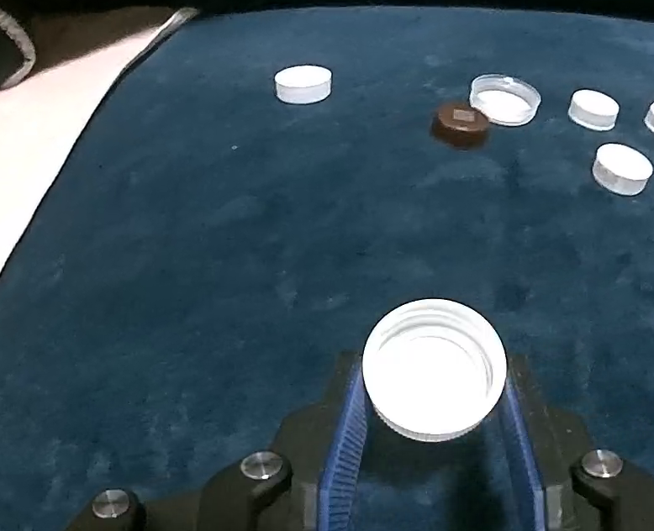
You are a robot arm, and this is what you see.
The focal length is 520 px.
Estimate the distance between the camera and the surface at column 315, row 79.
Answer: 11.1 inches
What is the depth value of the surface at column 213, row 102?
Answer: 11.3 inches
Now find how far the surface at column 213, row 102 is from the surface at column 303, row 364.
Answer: 7.2 inches
